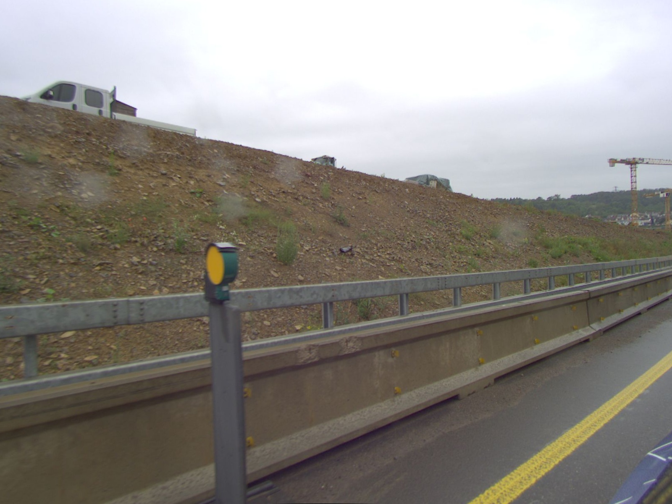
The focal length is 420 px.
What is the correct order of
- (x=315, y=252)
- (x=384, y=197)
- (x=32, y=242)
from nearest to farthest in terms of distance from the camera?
(x=32, y=242), (x=315, y=252), (x=384, y=197)

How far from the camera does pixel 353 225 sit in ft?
44.0

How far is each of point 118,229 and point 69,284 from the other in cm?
153

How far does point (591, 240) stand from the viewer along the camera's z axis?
29.2m

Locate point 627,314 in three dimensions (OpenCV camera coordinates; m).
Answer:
(5.88, 1.21, 8.58)

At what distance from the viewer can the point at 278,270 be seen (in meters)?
8.49

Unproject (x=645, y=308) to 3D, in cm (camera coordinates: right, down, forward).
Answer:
(715, 127, 982)

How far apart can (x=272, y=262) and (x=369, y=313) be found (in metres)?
2.27

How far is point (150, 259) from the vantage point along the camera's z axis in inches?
281

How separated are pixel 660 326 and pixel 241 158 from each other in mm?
12321

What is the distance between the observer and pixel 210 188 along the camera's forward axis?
10.9 m

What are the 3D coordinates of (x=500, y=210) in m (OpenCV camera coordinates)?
(10.68, -2.62, 27.28)

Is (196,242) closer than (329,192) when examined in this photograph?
Yes

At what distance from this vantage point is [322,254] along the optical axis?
10316 mm

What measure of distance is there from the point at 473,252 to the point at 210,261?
11.4 metres

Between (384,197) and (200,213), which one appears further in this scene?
(384,197)

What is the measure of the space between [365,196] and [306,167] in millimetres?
2621

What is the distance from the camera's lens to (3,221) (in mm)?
6474

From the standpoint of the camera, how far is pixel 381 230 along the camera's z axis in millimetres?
14016

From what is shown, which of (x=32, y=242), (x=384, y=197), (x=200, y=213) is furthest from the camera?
(x=384, y=197)

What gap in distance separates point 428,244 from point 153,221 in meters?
9.47

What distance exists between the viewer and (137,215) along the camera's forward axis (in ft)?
27.1

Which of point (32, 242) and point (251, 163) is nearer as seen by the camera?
point (32, 242)
